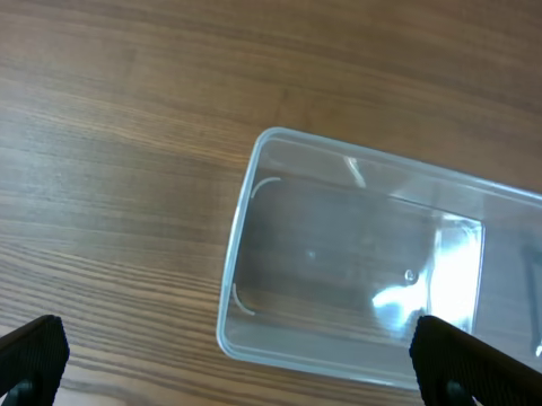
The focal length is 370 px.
Tell me how far into the scene the spot at pixel column 73, row 18 sits, measured from the camera. Answer in cm. Round it. Digits only.
=> 36
In this image, is the spot at pixel column 540, row 54 over 23cm away from the camera? Return a boolean.
=> true
how far away is the spot at pixel column 453, row 187 from the camera in this shot
Answer in cm. Round it. Digits only.
=> 44
What's the z-distance of the spot at pixel column 283, row 318 from the camera (cm)? Round it. Digits only.
=> 38
How far off is the spot at pixel column 523, row 210 from whoever took this picture (cm)? Round it. Digits only.
=> 46
How far is the spot at pixel column 523, row 210 to the spot at pixel column 540, row 54 (cm)? Round it. Digits only.
=> 21
